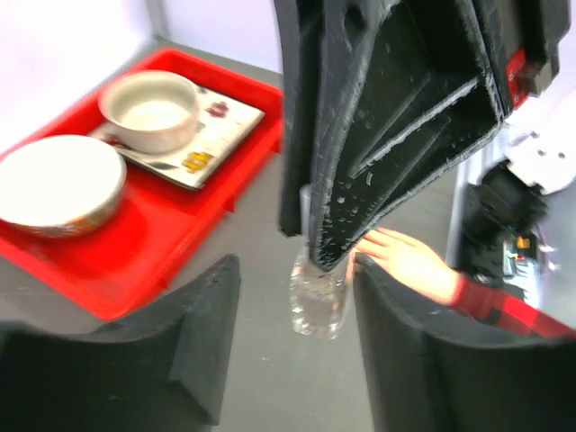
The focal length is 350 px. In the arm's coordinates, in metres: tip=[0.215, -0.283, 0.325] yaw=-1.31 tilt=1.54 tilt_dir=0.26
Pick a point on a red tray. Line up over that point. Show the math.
Red tray: at (112, 270)
Where the gripper would land: (294, 261)
Offset right in the image ≈ -0.230 m
Offset up in the image ≈ 0.150 m, ignoring height (the point only appears below the landing spot because of the viewpoint)
Image right, in the arm's axes = (cos(yaw), sin(yaw)) = (cos(-1.31), sin(-1.31)) = (0.258, -0.966)
Image up, in the arm's axes = (-sin(yaw), cos(yaw)) = (0.966, 0.258)
Move = offset right × image right + offset up × image up = -0.230 × (0.258, -0.966) + 0.150 × (0.966, 0.258) = (0.086, 0.261) m
Target = tip + move = (0.215, -0.283) + (0.086, 0.261) = (0.301, -0.022) m
Length of the move = √(0.086² + 0.261²) = 0.275 m
Lined up before moving (within 0.02 m)? 0.275 ≥ 0.02, so no
